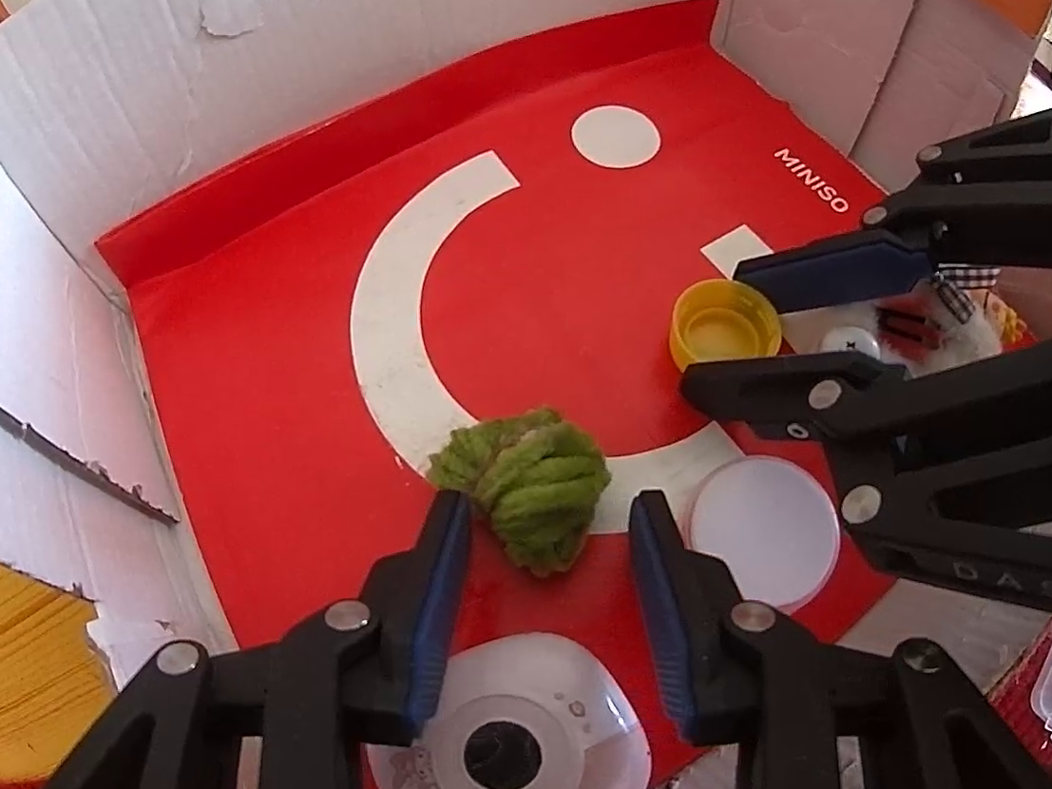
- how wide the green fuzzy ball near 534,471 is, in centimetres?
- It measures about 3.3 centimetres.
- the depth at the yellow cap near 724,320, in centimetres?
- Roughly 15.5 centimetres from the viewpoint.
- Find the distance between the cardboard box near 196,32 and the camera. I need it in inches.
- Roughly 4.6 inches from the viewpoint.
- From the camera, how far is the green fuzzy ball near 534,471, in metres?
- It's about 0.114 metres away.
